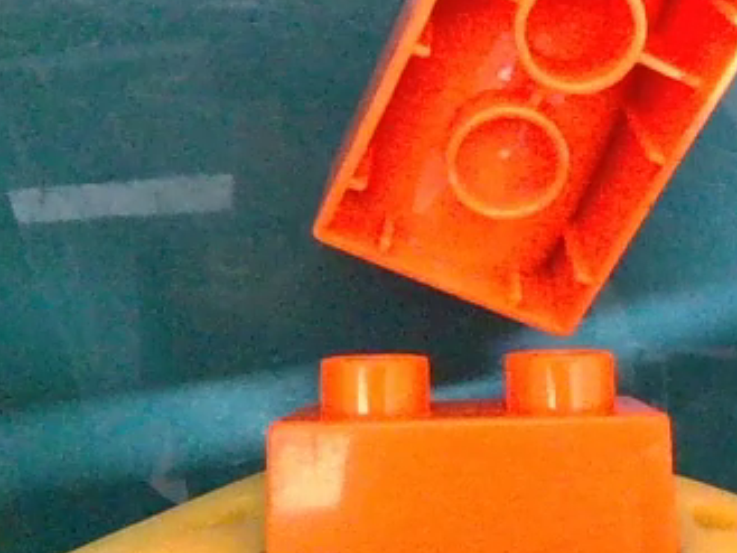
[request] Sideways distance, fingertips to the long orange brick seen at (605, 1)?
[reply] 1.3 cm right, more or less.
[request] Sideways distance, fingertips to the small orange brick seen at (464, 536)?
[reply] 0.1 cm left, more or less.
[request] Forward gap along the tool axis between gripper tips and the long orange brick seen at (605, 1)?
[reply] Looks like 1.4 cm.
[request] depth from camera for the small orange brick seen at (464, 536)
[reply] Around 6.3 cm.
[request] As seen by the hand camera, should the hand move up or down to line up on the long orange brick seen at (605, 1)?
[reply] Nudge it up.
